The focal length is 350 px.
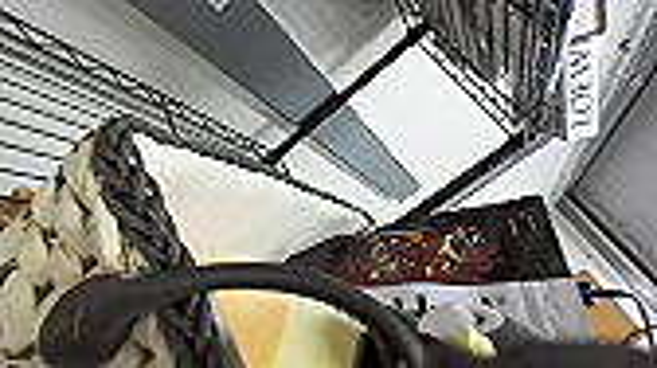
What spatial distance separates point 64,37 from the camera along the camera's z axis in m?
0.433

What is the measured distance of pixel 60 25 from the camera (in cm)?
41.3
